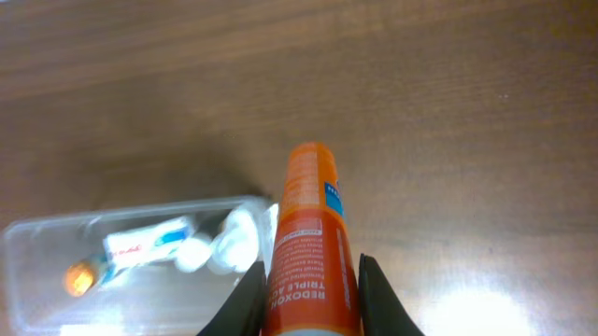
Input: Estimate the distance from the camera to the surface at (x=431, y=55). Roughly is fine.
Output: 15 inches
Input: Give me the range from the camera to the surface at (x=483, y=88). Roughly is fine.
Output: 14 inches
Input: distance the surface at (x=326, y=170) and the surface at (x=543, y=118)
Roughly is fine.
Output: 15 inches
